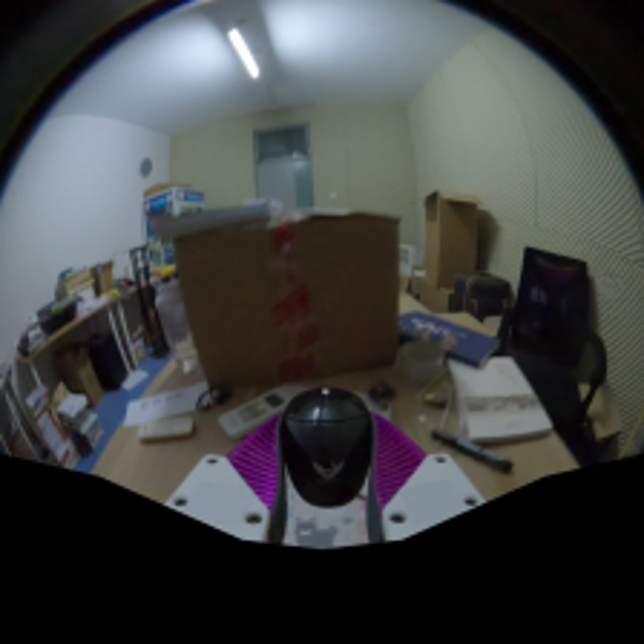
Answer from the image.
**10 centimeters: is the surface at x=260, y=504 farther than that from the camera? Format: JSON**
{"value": false}

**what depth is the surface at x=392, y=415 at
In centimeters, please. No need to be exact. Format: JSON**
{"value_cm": 39}

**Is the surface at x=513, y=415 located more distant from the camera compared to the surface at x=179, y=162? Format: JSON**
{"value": false}

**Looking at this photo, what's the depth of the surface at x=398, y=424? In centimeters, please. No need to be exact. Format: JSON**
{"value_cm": 37}

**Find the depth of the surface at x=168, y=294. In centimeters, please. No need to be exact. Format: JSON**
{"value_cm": 50}

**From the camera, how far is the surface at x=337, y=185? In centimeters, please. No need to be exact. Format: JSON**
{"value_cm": 324}

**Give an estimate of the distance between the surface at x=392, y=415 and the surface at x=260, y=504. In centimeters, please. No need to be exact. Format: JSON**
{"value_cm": 36}

